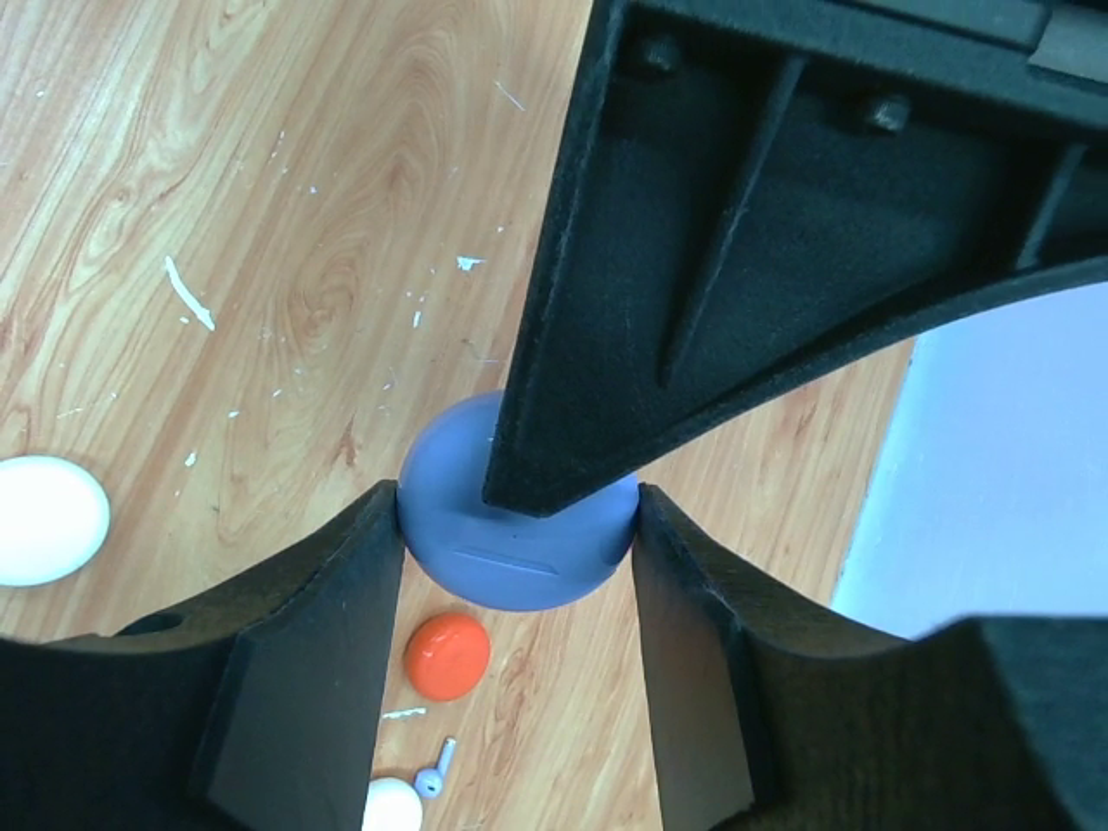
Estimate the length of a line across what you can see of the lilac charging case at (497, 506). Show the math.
Real span ≈ 4.6 cm
Opposite edges: (410, 452), (609, 576)
Span in the image = √((609 - 410)² + (576 - 452)²) = 234 px
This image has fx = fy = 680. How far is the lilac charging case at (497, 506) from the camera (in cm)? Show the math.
Depth = focal length · real span / span in the image = 680 · 4.6 / 234 = 13.4 cm
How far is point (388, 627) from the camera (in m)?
0.13
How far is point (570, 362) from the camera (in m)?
0.10
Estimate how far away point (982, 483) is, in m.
0.61
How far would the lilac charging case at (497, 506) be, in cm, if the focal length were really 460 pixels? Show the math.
Depth = focal length · real span / span in the image = 460 · 4.6 / 234 = 9.0 cm
